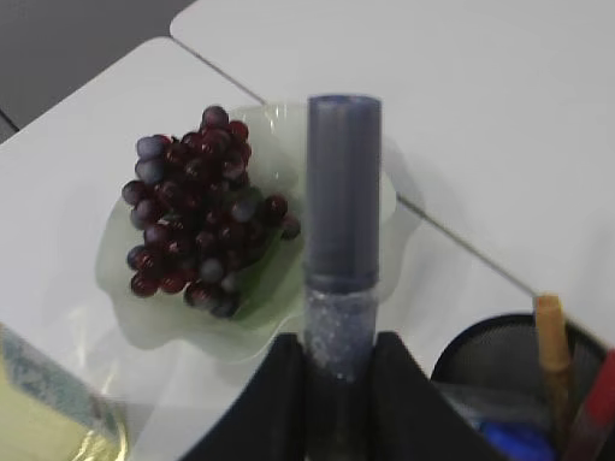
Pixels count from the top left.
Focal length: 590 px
Tell me the distance between the camera and the grey glitter glue tube seen at x=343, y=200. (in inches) Round it.
=> ~4 inches
How far is the tan stick seen at x=553, y=347 from where the picture was taken (inches)? Round it.
=> ~10 inches
Which is closer: the point at x=359, y=143, the point at x=84, y=349?
=> the point at x=359, y=143
If I'm looking through this camera, how far away is the point at x=406, y=53 (inches)? Round it.
=> ~22 inches
So how far away from us is the point at x=125, y=276 in this picture (inches)? Round it.
=> ~17 inches
Depth estimate for the point at x=453, y=104, please. (in inches) Round it.
=> ~20 inches
How far does the point at x=21, y=447 lie from the point of view of this shot (inches)? Round it.
=> ~13 inches
